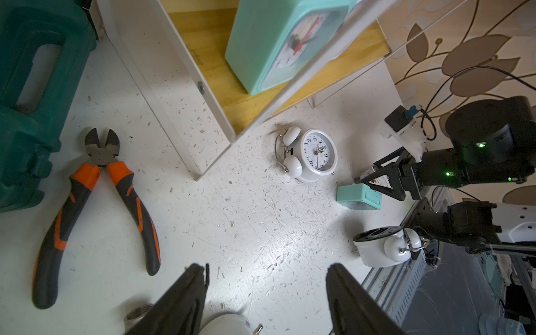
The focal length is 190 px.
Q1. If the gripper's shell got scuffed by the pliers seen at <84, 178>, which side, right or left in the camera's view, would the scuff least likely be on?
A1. right

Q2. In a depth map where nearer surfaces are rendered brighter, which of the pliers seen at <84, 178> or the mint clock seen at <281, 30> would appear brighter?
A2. the mint clock

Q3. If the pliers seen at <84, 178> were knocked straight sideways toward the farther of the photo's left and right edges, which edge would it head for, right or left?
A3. right

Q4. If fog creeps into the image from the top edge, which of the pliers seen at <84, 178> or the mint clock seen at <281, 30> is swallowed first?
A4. the mint clock

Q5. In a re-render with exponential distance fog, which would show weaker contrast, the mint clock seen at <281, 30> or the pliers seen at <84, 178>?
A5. the pliers

